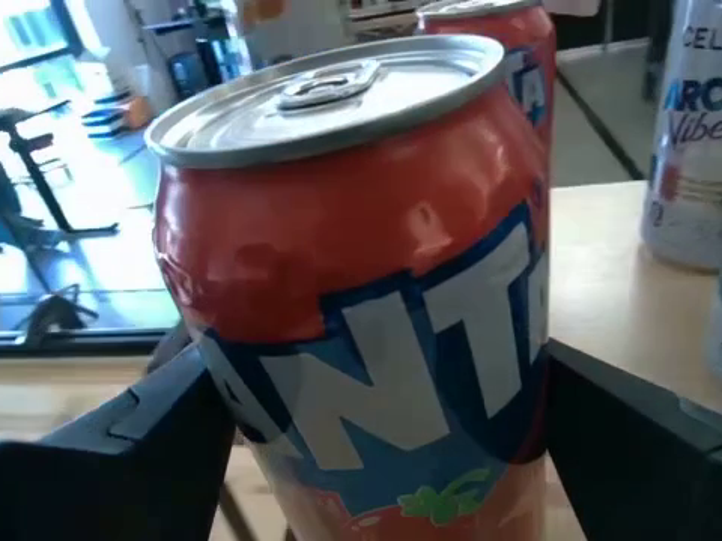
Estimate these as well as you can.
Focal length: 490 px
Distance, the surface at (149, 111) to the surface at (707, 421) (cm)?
I'd say 558.3 cm.
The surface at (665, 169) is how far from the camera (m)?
Depth: 0.218 m.
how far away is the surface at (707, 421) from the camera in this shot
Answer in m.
0.070 m.
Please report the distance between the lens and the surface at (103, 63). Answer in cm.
Roughly 453.8 cm from the viewpoint.
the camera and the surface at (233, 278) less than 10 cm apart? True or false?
true
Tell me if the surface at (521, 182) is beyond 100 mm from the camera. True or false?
false
